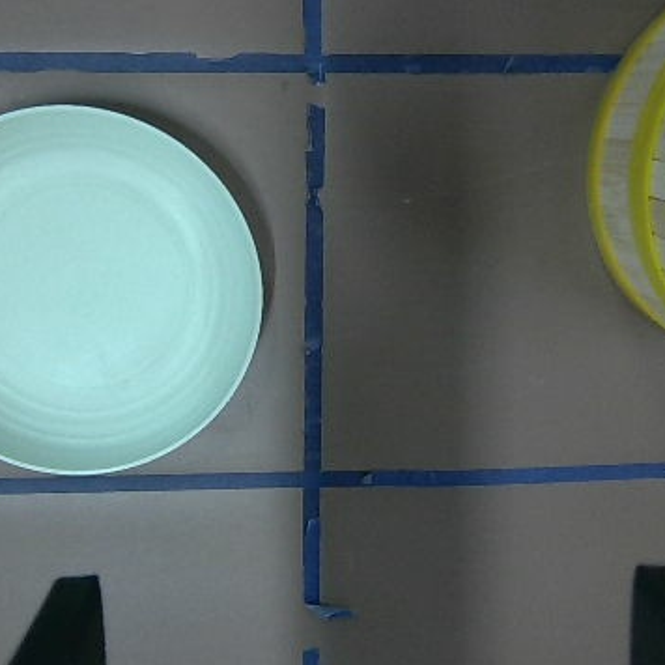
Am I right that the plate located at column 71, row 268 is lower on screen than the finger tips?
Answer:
no
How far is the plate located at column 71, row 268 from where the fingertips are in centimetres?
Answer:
around 35.4 cm
